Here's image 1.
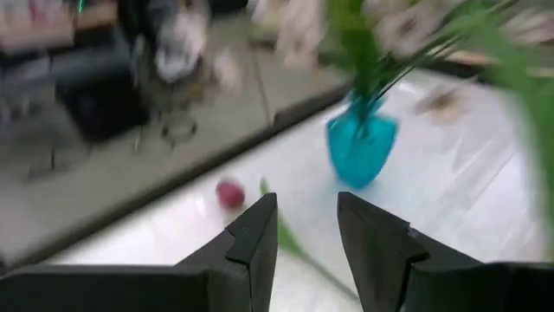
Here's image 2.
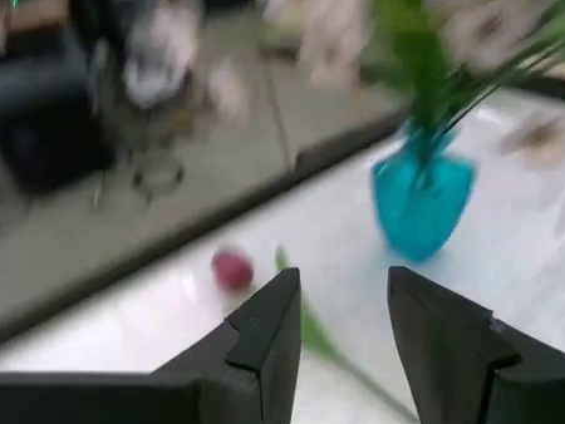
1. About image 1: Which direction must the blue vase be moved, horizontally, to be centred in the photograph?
left
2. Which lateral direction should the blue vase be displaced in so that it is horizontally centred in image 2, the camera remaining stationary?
left
